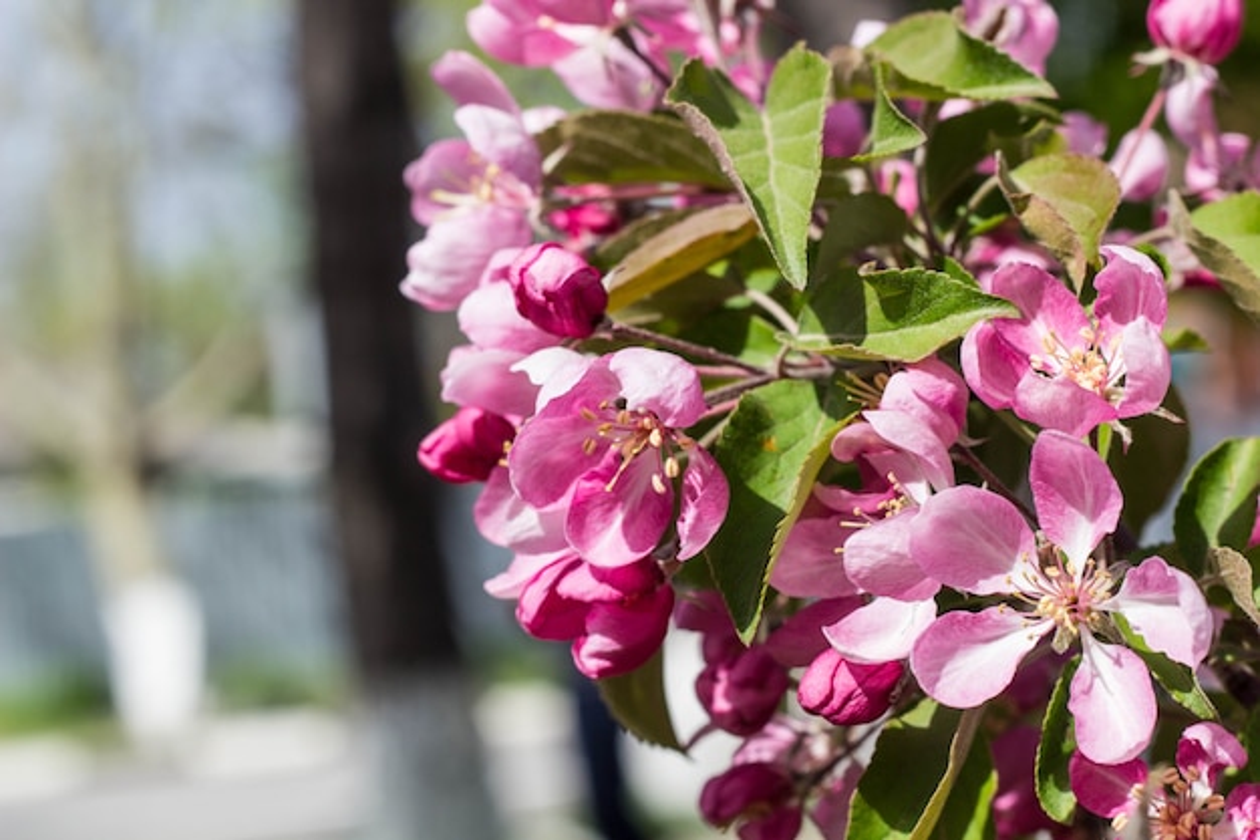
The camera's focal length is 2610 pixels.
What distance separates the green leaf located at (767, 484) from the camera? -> 38.2 cm.
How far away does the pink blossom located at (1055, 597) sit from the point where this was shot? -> 37.5 cm.
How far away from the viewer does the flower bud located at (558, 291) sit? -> 38.4 cm.
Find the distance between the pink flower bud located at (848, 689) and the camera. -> 37.8 cm.
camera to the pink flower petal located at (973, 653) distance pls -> 37.2 cm.
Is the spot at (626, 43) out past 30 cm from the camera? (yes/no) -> Yes.
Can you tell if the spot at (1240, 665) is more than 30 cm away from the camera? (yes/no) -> Yes.
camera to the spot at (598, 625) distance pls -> 38.8 cm.
